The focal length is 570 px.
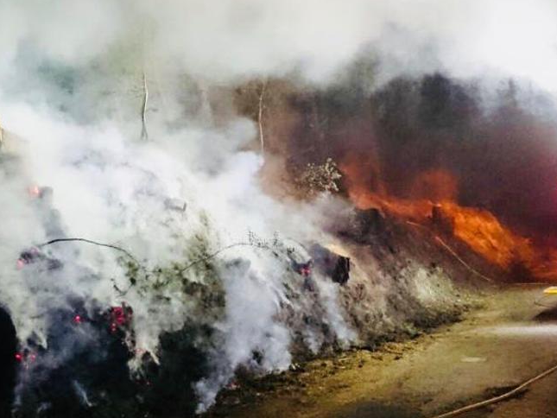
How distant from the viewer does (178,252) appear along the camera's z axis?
309 inches

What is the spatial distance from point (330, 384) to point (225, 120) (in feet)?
26.1

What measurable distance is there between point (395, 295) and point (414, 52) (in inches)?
343

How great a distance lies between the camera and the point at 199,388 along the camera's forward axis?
248 inches

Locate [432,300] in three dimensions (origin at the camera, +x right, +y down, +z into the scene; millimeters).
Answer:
(3211, 1904, 12030)

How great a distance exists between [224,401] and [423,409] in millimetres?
2092

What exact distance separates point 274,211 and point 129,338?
5341 mm

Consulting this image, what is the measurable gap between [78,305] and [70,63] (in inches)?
234

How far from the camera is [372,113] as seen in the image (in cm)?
2008

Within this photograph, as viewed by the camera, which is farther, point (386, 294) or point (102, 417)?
point (386, 294)

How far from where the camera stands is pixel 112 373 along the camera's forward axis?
5851 millimetres

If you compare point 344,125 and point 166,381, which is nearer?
point 166,381

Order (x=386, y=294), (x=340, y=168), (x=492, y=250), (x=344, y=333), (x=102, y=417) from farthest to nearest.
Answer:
1. (x=492, y=250)
2. (x=340, y=168)
3. (x=386, y=294)
4. (x=344, y=333)
5. (x=102, y=417)

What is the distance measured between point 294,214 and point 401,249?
337 centimetres

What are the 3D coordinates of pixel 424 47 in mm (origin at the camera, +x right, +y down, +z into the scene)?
(4032, -4453, 15923)

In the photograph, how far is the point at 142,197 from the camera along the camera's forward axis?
838cm

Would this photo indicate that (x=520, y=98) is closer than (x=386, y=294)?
No

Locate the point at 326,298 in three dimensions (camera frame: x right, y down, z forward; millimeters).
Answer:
(768, 1421, 9118)

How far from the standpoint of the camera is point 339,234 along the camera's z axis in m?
12.2

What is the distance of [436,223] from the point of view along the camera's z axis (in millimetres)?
19323

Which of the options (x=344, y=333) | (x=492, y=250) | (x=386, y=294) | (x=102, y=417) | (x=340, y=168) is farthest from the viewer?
(x=492, y=250)

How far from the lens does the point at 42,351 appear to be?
563 cm

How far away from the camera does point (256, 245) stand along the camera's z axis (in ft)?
29.9
